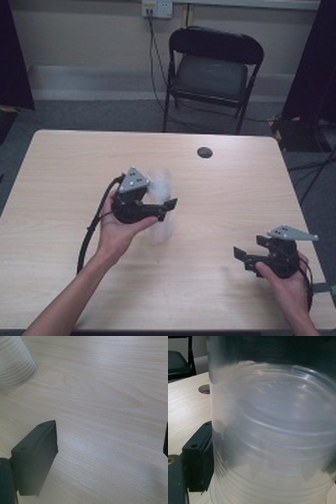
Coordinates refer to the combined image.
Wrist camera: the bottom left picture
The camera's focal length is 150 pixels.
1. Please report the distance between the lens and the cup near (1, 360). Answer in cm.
Depth: 20.5 centimeters.
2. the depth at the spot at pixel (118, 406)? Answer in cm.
Maybe 16.9 centimeters.
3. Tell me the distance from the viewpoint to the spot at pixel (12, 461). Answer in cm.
I'd say 6.8 centimeters.
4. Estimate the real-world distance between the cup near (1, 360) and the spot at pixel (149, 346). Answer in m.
~0.207 meters
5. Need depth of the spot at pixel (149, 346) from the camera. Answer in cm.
21.9 centimeters from the camera.
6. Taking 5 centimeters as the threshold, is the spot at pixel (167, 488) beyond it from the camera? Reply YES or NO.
YES
